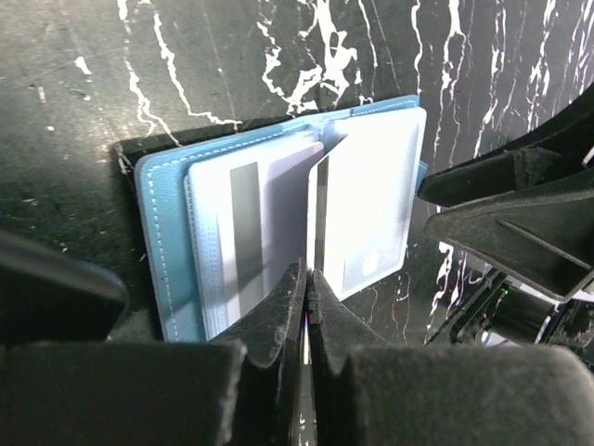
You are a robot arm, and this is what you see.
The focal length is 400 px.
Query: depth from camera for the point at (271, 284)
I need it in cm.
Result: 17.0cm
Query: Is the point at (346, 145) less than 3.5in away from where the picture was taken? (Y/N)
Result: N
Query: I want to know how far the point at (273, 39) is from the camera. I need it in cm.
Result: 14.3cm
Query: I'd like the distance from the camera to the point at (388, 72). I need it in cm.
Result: 19.4cm
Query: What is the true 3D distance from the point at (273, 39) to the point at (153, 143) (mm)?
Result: 57mm
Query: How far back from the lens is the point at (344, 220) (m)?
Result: 0.183m
